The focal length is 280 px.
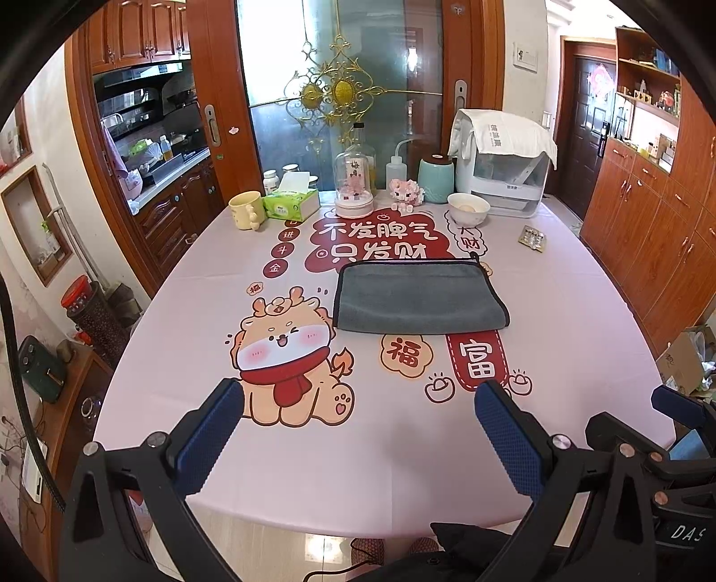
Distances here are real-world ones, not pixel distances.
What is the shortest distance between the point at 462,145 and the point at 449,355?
58.8 centimetres

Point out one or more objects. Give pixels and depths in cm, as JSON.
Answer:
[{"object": "green tissue box", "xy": [291, 205], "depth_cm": 68.2}, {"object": "yellow mug", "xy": [245, 210], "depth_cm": 65.3}, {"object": "towel", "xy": [418, 297], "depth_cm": 48.3}, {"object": "bowl", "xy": [468, 209], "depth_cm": 64.4}]

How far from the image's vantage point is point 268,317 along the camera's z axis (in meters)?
0.480

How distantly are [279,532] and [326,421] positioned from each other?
169 millimetres

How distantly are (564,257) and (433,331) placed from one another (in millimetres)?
478

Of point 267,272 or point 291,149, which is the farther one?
point 291,149

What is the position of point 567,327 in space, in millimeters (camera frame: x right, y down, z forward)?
(411, 46, 419)

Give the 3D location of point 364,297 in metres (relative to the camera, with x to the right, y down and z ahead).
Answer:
(0.016, -0.009, 0.482)

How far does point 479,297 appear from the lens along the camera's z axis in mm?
462

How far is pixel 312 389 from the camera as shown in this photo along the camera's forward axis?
37.9 centimetres

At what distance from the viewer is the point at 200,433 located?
7.1cm

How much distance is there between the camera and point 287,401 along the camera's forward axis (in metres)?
0.367

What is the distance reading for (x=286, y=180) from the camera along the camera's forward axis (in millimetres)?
709

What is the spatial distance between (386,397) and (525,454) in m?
0.310

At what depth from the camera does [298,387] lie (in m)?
0.382

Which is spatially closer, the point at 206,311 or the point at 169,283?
the point at 206,311

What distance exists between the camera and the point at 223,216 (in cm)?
80.0

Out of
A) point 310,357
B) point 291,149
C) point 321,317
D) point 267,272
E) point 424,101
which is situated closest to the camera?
point 310,357
